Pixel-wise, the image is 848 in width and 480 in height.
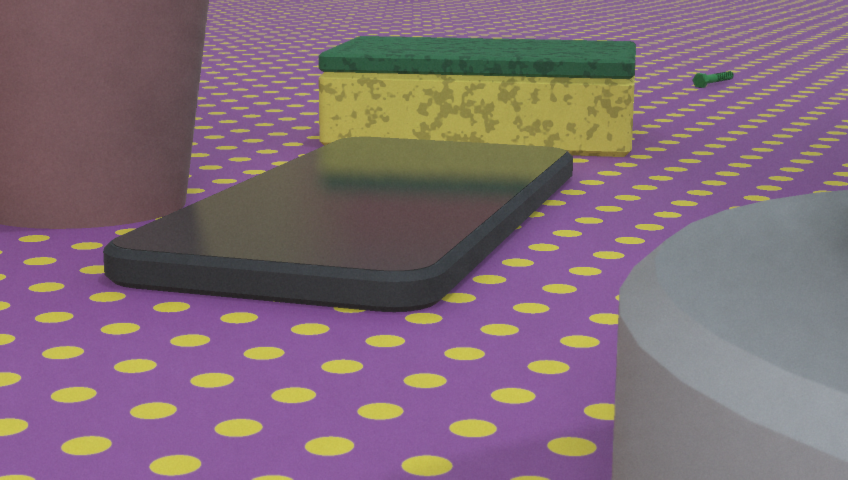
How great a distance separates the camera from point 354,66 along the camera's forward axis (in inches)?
17.00

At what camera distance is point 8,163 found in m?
0.32

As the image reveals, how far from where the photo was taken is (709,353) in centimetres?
13.1

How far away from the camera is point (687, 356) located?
5.25 inches

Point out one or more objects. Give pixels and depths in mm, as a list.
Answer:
- phone (346, 225): 296 mm
- sponge (481, 91): 427 mm

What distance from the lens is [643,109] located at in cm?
53.1

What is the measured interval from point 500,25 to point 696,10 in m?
0.23

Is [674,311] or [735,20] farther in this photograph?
[735,20]

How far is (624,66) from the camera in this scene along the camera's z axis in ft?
1.37

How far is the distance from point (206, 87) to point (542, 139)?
0.21 m

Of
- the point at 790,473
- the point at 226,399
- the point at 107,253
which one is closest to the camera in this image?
the point at 790,473

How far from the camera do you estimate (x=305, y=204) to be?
31.7 centimetres

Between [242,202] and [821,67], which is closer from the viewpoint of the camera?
[242,202]

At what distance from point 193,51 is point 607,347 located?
0.15 meters

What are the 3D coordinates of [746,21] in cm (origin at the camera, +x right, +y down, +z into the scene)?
(23.2, -15.7, 96.7)

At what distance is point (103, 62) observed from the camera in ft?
1.03

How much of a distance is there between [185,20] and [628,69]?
15.2cm

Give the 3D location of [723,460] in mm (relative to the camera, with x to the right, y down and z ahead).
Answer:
(28, 21, 125)
